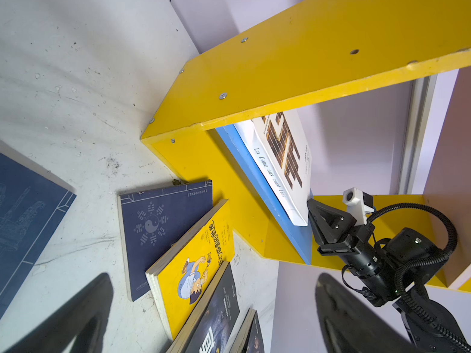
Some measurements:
Would it be correct to say the navy book near (0, 208) sits farther from the lens than the white book near (272, 135)? Answer: no
Treated as a south-up map, would the dark book near (208, 341) lie to the north of the yellow book near (180, 275)? Answer: yes
A curtain drawn across the picture starting from the right side would cover which first, the yellow book near (180, 275) or the navy book near (0, 208)? Answer: the yellow book
With y measured downward from the top of the image, whose center has the higher y number, the navy book near (0, 208) or the white book near (272, 135)? Answer: the navy book
After rotating the frame by 180°, which direction from the navy book near (0, 208), left or right, would you look to find the white book near (272, 135)? Answer: left
Suppose someone stood far beyond both objects, looking straight back toward the camera. Which would be farther from them, the navy book near (0, 208) or the yellow book near (180, 275)? Answer: the navy book
